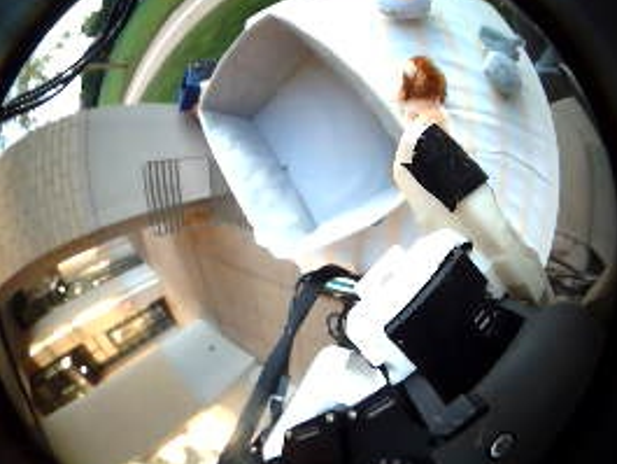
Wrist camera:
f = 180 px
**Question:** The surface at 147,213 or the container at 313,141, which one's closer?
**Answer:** the container at 313,141

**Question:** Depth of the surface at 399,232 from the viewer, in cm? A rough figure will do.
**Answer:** 32cm

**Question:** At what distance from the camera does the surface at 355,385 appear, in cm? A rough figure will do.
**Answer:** 18cm

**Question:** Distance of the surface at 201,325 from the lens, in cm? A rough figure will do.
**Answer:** 330cm

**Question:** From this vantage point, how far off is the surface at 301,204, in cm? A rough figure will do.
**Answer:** 38cm

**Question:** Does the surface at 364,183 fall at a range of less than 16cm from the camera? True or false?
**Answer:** false

